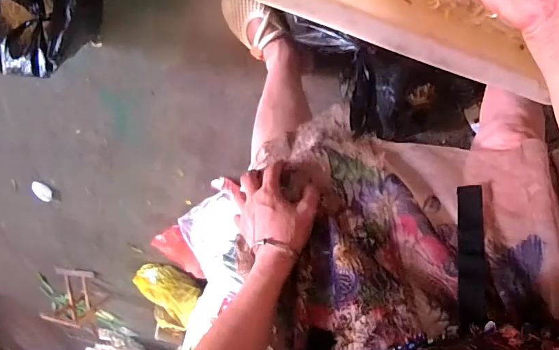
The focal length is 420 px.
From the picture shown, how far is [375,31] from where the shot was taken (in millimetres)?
258

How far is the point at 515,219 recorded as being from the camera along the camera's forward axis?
0.436m

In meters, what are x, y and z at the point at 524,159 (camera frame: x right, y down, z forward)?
(0.279, -0.009, 0.431)

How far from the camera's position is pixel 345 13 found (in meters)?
0.254

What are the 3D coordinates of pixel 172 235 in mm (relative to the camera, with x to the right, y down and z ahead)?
(-362, 212, 1386)

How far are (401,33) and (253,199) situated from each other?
319mm

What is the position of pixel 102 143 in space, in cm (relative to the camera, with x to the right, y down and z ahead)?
(-55.0, -7.0, 123.1)

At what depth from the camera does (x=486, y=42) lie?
0.288 m

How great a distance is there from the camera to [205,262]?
0.982 metres

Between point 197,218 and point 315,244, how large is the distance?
52.1 cm

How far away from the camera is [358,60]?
643 millimetres

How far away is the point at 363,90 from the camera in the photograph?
0.628 metres

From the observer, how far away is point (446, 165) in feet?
1.759

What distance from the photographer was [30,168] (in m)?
1.373
